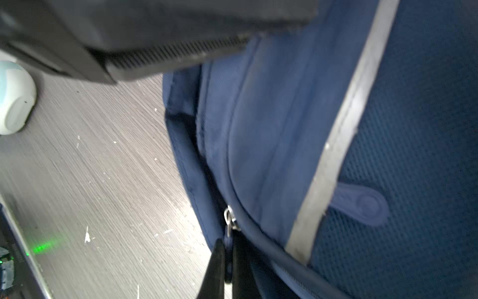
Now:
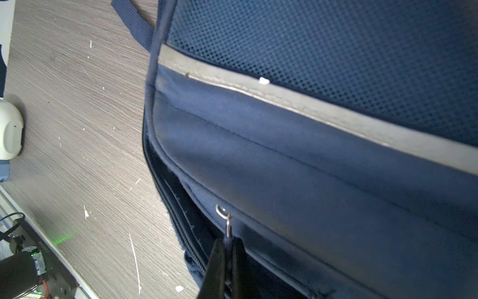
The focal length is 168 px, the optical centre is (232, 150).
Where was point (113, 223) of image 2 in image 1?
[121, 263]
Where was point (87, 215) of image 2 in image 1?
[88, 240]
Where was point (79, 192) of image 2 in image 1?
[85, 209]
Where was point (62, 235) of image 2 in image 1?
[45, 246]
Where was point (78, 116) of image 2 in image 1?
[112, 125]
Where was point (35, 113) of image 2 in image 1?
[55, 96]
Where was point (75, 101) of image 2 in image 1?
[113, 106]
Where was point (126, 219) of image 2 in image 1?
[140, 267]
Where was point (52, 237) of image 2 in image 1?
[32, 244]
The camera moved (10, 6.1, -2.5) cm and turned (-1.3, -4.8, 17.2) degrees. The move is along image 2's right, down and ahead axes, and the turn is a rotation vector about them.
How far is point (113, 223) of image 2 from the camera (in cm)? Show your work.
Match in image 1: (121, 263)
Lens distortion: small, but non-square pixels can throw off triangulation
Depth ≈ 25.1 cm
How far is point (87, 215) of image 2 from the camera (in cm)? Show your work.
Match in image 1: (88, 240)
Lens distortion: small, but non-square pixels can throw off triangulation
Depth ≈ 27.3 cm
